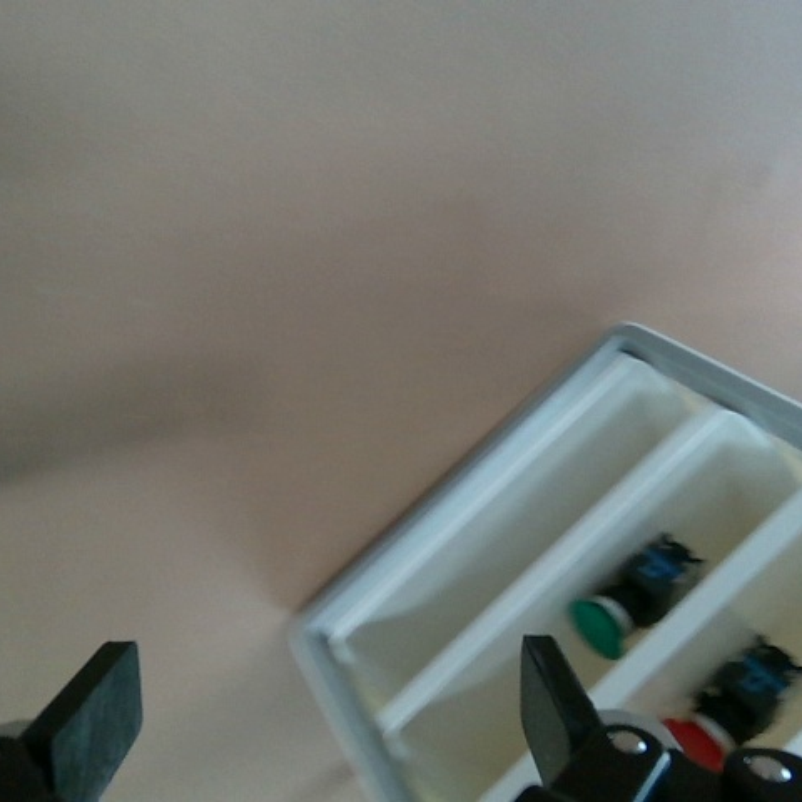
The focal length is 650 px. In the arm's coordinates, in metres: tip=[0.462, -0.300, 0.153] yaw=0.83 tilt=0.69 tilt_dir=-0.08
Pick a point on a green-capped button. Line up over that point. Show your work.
Green-capped button: at (604, 622)
Going straight down, the gripper lands at: (182, 365)
Error right in the image ≈ 0.177 m
Error up in the image ≈ -0.158 m
Image right, in the arm's axes = (cos(yaw), sin(yaw)) = (cos(0.83), sin(0.83)) = (0.675, 0.738)
Image up, in the arm's axes = (-sin(yaw), cos(yaw)) = (-0.738, 0.675)
Move = error right × image right + error up × image up = 0.177 × (0.675, 0.738) + (-0.158) × (-0.738, 0.675) = (0.236, 0.024) m
Target = tip + move = (0.462, -0.300) + (0.236, 0.024) = (0.698, -0.276) m
Length of the move = √(0.236² + 0.024²) = 0.237 m
Lined up to begin with (within 0.02 m)? 0.237 ≥ 0.02, so no
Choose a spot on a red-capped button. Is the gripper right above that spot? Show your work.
Red-capped button: at (697, 739)
Going straight down, the gripper lands at: (182, 365)
Error right in the image ≈ 0.194 m
Error up in the image ≈ -0.194 m
Image right, in the arm's axes = (cos(yaw), sin(yaw)) = (cos(0.83), sin(0.83)) = (0.675, 0.738)
Image up, in the arm's axes = (-sin(yaw), cos(yaw)) = (-0.738, 0.675)
Move = error right × image right + error up × image up = 0.194 × (0.675, 0.738) + (-0.194) × (-0.738, 0.675) = (0.274, 0.012) m
Target = tip + move = (0.462, -0.300) + (0.274, 0.012) = (0.736, -0.288) m
Length of the move = √(0.274² + 0.012²) = 0.274 m
Lined up (within 0.02 m)? 0.274 ≥ 0.02, so no
